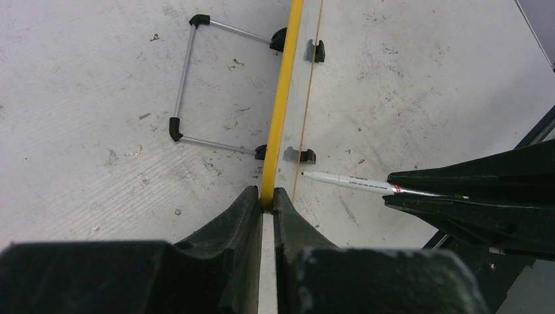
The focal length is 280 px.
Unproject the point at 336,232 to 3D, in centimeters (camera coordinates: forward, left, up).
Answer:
(36.4, -7.8, -9.2)

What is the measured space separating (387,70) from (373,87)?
0.041m

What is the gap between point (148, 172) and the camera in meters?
0.300

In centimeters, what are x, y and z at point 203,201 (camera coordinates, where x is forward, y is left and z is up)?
(31.5, 8.0, -4.6)

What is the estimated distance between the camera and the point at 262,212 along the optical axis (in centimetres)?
14.1

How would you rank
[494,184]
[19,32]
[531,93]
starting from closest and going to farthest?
[494,184] < [19,32] < [531,93]

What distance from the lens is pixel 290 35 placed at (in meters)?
0.136

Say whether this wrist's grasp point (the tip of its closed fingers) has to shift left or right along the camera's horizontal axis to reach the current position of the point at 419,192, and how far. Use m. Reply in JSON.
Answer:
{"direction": "right", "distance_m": 0.119}

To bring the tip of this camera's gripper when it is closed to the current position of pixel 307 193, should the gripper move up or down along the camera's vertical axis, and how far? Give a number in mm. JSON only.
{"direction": "down", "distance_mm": 24}

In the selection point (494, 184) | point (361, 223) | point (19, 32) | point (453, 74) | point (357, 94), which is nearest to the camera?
point (494, 184)

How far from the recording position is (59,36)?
28.8 centimetres

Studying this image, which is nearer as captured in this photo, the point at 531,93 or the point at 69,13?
the point at 69,13

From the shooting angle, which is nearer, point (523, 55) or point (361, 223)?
point (361, 223)

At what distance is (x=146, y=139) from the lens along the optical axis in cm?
30.3

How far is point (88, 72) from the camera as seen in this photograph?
0.293 metres

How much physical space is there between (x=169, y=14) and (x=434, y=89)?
404 mm

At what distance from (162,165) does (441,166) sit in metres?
0.402

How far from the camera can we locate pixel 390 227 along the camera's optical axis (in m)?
0.392

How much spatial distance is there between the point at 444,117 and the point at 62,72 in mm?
517

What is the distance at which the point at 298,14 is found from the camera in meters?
0.138

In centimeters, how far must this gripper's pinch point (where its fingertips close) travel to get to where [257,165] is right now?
19.1

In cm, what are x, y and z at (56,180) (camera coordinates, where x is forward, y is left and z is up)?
(27.2, 21.3, -2.0)

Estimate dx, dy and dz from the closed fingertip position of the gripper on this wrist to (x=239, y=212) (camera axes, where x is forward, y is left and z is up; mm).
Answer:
(-47, 8, -2)

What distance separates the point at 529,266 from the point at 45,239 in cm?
68.2

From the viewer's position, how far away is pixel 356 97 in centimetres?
40.1

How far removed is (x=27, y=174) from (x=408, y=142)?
1.516 feet
